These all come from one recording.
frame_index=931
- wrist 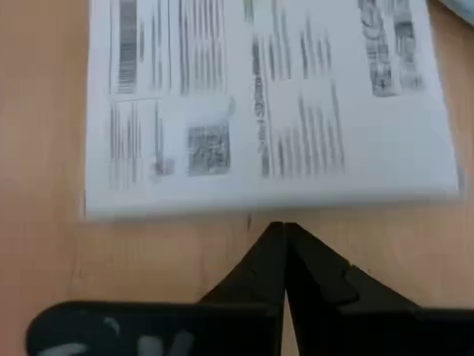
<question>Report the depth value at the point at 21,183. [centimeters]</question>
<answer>11.8</answer>
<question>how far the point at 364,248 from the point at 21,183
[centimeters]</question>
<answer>12.7</answer>
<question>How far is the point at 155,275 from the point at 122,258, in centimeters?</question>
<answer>1.3</answer>
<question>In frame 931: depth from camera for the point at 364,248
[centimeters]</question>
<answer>11.1</answer>
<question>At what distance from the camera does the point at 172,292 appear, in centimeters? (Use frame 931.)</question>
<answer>10.9</answer>
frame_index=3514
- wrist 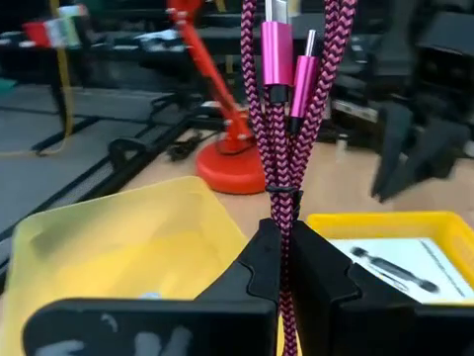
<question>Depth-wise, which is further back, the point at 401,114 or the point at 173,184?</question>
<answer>point at 173,184</answer>
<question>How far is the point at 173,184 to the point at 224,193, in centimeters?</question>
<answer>10.8</answer>
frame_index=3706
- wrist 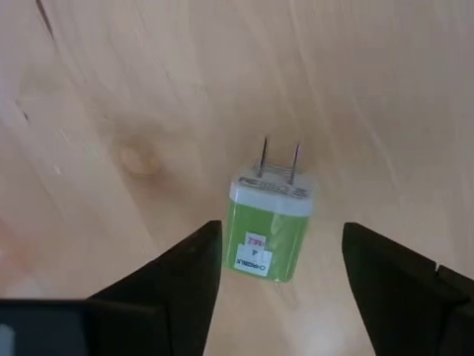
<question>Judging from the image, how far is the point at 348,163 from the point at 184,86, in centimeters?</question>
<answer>7.9</answer>
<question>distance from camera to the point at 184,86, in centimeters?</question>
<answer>14.0</answer>
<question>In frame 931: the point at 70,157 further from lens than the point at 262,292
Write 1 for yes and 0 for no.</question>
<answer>1</answer>
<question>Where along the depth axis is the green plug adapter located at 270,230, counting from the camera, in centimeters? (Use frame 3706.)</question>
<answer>11.6</answer>
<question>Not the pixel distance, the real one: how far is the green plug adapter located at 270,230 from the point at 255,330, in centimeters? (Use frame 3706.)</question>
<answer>8.6</answer>
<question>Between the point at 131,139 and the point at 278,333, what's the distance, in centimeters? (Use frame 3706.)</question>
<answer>12.7</answer>
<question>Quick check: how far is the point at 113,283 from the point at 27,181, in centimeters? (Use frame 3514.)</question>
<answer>230.8</answer>
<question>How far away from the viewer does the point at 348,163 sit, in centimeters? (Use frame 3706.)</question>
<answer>13.6</answer>
